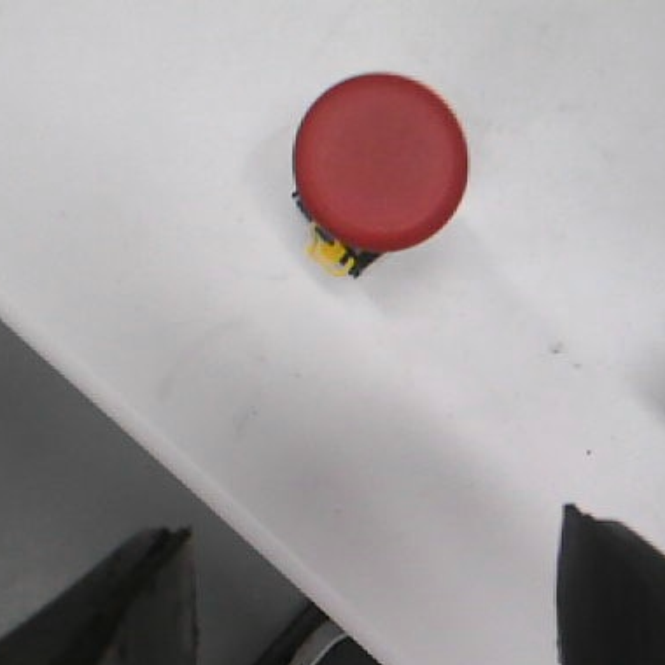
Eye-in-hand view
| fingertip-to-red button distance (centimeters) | 11.2 |
